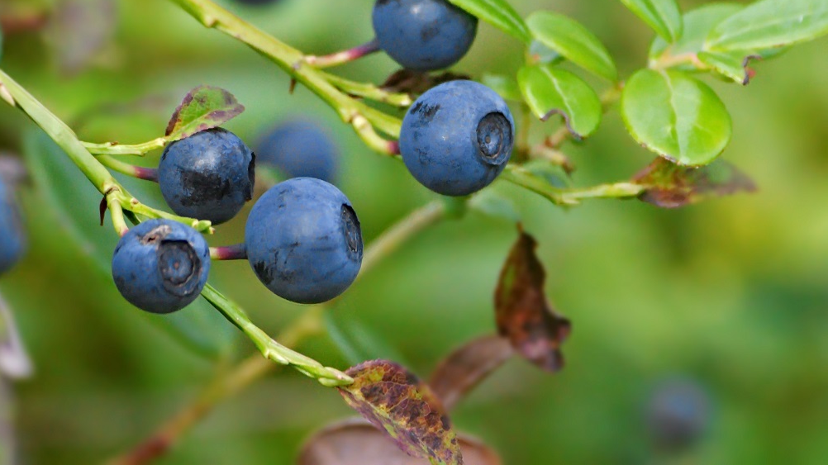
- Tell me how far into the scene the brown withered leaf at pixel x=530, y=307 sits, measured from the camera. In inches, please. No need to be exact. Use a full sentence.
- The brown withered leaf at pixel x=530, y=307 has a depth from the camera of 6 inches.
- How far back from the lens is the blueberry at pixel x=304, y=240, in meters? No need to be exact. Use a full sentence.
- The blueberry at pixel x=304, y=240 appears at a camera distance of 0.12 meters.
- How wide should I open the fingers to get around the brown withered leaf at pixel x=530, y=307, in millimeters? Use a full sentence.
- The brown withered leaf at pixel x=530, y=307 has a width of 4 millimeters.
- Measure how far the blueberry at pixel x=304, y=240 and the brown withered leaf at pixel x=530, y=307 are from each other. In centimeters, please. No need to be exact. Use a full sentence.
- In the real scene, the blueberry at pixel x=304, y=240 and the brown withered leaf at pixel x=530, y=307 are separated by 3 centimeters, point to point.
